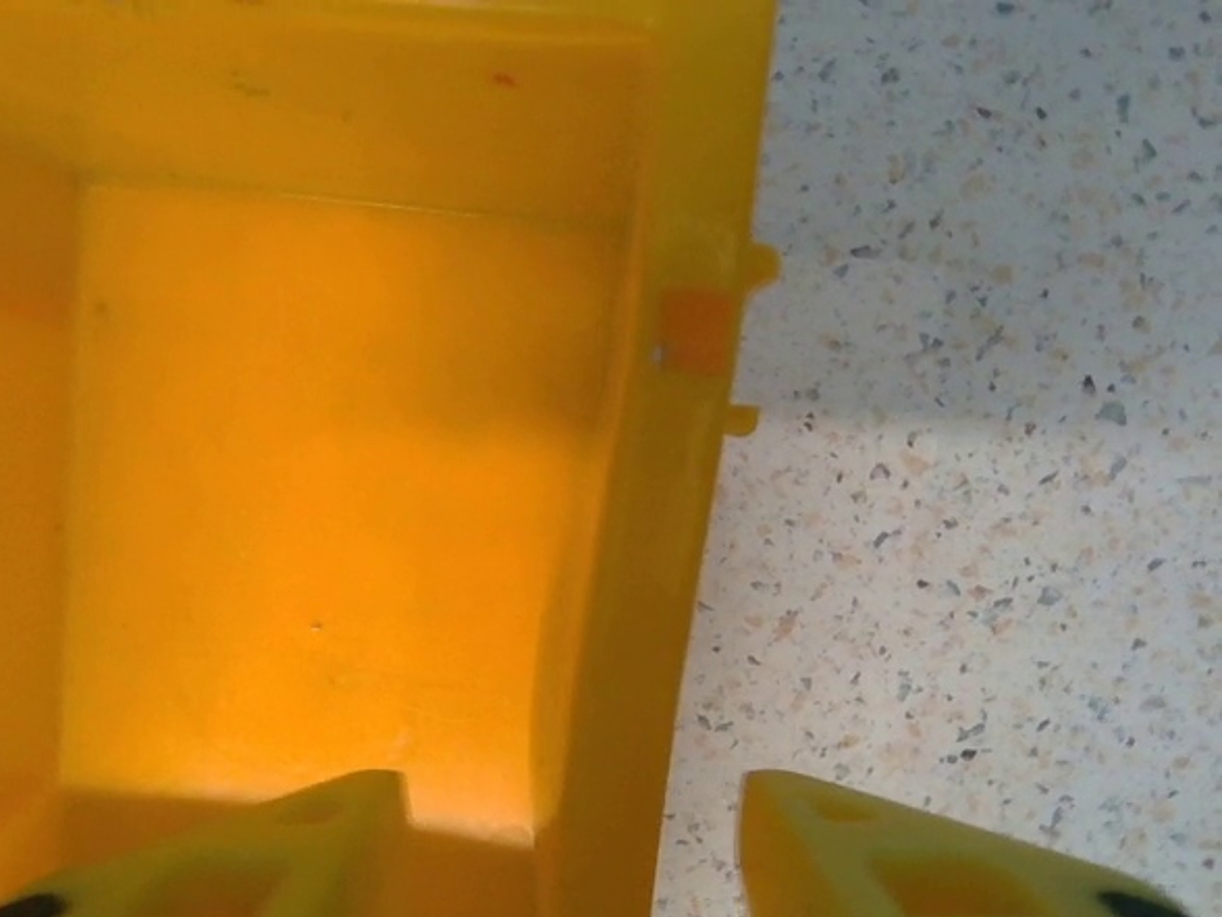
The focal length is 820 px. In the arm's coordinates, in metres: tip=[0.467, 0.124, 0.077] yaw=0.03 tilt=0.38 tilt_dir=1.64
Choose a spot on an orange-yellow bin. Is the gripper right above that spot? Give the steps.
Orange-yellow bin: at (314, 317)
Where the gripper would land: (572, 809)
Gap right in the image ≈ -0.046 m
Gap up in the image ≈ 0.065 m
Image right, in the arm's axes = (cos(yaw), sin(yaw)) = (cos(0.03), sin(0.03)) = (1.000, 0.030)
Image up, in the arm's axes = (-sin(yaw), cos(yaw)) = (-0.030, 1.000)
Move = gap right × image right + gap up × image up = -0.046 × (1.000, 0.030) + 0.065 × (-0.030, 1.000) = (-0.048, 0.064) m
New position = tip + move = (0.467, 0.124) + (-0.048, 0.064) = (0.419, 0.188) m
Length of the move = √((-0.048)² + 0.064²) = 0.080 m
Lined up (within 0.02 m)? 0.080 ≥ 0.02, so no
